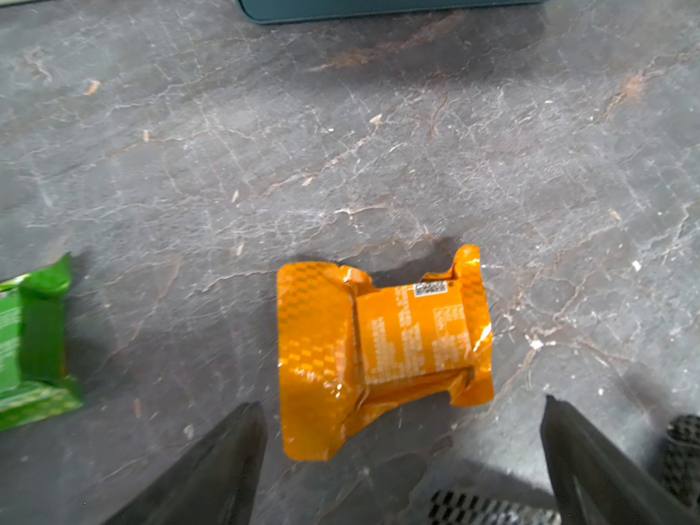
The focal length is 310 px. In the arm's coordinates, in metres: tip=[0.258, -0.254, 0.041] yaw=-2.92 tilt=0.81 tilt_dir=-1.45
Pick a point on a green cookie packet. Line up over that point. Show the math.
Green cookie packet: pixel (25, 367)
Going straight down, the gripper lands at: (392, 413)
Error right in the image ≈ -0.125 m
Error up in the image ≈ 0.016 m
Image right, in the arm's axes = (cos(yaw), sin(yaw)) = (cos(-2.92), sin(-2.92)) = (-0.976, -0.220)
Image up, in the arm's axes = (-sin(yaw), cos(yaw)) = (0.220, -0.976)
Move = error right × image right + error up × image up = -0.125 × (-0.976, -0.220) + 0.016 × (0.220, -0.976) = (0.126, 0.012) m
New position = tip + move = (0.258, -0.254) + (0.126, 0.012) = (0.384, -0.242) m
Distance to move = √(0.126² + 0.012²) = 0.127 m
Lined up already (within 0.02 m)? 0.127 ≥ 0.02, so no
